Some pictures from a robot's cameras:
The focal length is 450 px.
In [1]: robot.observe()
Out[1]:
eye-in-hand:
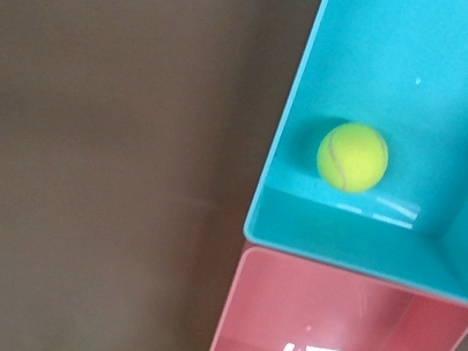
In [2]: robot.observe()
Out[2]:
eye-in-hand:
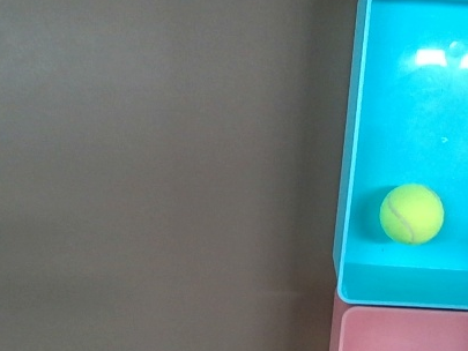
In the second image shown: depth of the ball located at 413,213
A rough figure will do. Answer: 46cm
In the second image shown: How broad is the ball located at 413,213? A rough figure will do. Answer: 7cm
